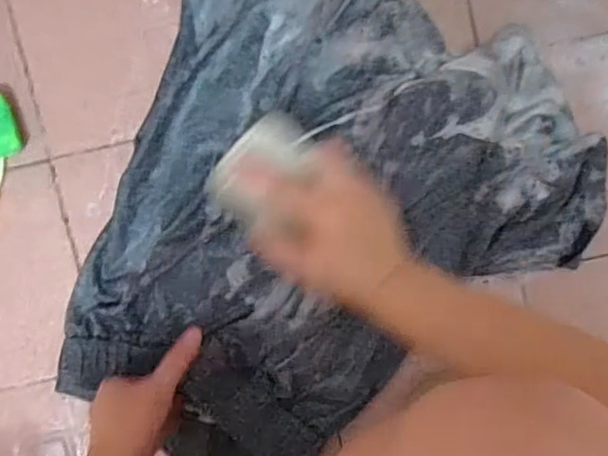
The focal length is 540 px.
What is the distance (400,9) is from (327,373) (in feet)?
1.10

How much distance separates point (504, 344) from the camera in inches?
13.91

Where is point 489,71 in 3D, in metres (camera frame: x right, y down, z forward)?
(0.165, -0.139, 0.471)

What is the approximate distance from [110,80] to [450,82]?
31.2cm

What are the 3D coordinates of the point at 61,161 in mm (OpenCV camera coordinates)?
(-225, -62, 516)

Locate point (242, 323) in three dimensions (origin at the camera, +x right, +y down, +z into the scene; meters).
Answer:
(-0.055, 0.088, 0.494)

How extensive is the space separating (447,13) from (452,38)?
0.02 meters

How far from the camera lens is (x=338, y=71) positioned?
1.587 ft

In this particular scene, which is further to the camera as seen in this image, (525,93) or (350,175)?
(525,93)

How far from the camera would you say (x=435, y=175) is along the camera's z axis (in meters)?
0.49

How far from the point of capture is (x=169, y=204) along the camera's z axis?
50.4cm

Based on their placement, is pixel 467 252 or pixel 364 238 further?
pixel 467 252

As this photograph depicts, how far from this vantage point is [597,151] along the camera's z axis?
472 millimetres

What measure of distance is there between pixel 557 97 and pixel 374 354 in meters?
0.28

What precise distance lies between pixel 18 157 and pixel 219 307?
0.758 ft

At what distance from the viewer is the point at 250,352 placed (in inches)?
19.25

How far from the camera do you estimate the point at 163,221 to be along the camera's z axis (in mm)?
504

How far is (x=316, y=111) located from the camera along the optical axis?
487 mm

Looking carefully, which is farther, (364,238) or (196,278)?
(196,278)

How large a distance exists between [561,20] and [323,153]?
0.836 ft

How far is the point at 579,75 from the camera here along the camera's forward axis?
48.4 cm
